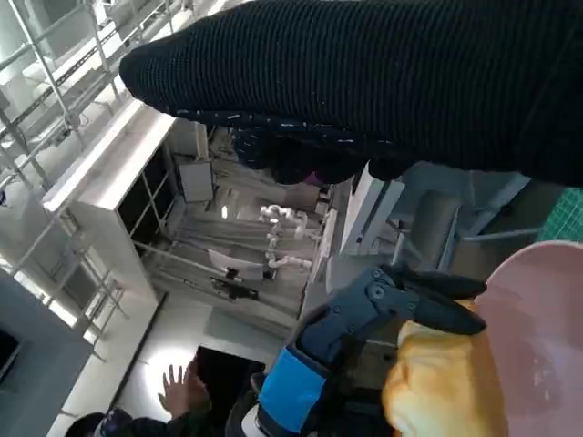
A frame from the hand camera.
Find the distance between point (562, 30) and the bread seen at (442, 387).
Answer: 14.3 centimetres
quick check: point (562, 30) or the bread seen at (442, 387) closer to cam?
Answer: point (562, 30)
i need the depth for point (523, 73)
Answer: 7.9 centimetres
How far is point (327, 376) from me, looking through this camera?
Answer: 19.2 centimetres
